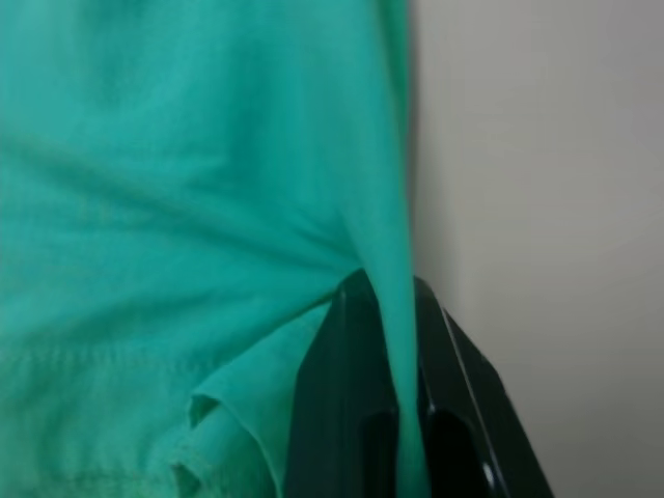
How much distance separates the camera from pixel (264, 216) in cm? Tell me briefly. Around 9.9 cm.
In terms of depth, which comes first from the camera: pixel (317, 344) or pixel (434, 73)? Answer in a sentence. Pixel (317, 344) is closest.
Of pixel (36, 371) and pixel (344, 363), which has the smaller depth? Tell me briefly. Pixel (344, 363).
